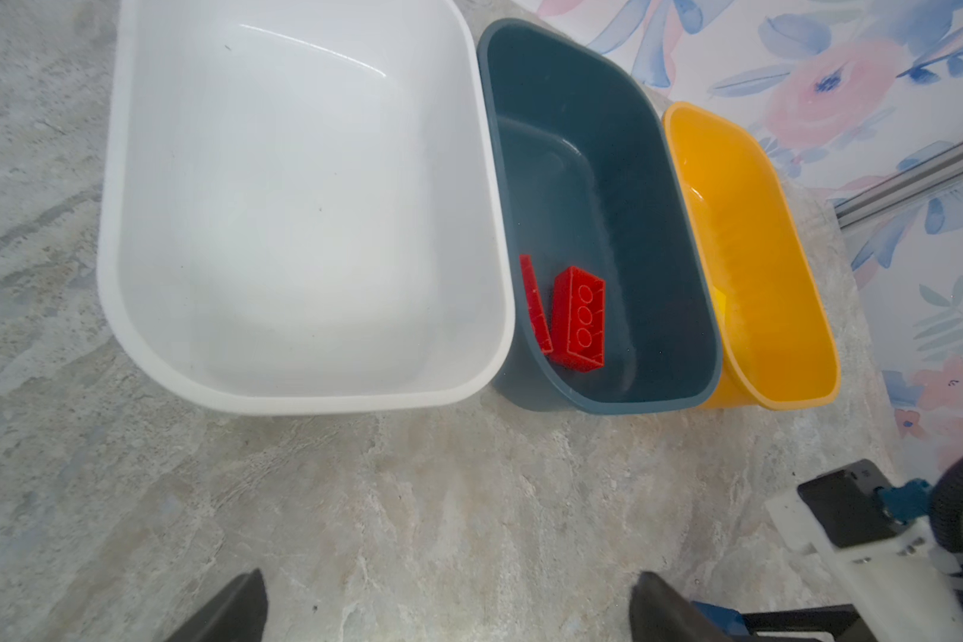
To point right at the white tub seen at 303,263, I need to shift 7.8 centimetres left and 3.4 centimetres up.
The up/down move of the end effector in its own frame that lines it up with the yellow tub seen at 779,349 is 6.8 centimetres down.
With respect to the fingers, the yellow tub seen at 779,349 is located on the right.
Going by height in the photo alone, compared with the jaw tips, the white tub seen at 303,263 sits higher.
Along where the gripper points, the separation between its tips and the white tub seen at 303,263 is 16.4 centimetres.
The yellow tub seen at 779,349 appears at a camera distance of 37.3 centimetres.
